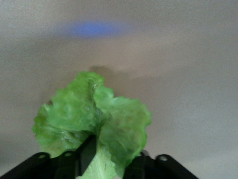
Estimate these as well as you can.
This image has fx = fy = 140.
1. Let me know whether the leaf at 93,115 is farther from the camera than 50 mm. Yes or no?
yes
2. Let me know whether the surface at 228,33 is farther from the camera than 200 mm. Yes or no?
no
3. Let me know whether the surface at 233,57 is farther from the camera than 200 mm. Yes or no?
no
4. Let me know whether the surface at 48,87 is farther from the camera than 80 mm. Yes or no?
yes
